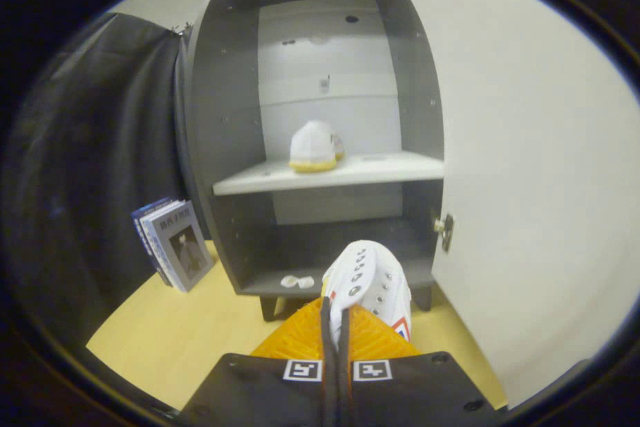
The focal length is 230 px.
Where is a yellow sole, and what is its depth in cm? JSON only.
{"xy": [314, 167], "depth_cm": 26.6}
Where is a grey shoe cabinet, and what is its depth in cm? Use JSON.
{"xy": [221, 125], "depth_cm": 30.6}
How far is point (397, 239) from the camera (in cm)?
48.2
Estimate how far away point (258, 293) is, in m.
0.355
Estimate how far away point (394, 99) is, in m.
0.449
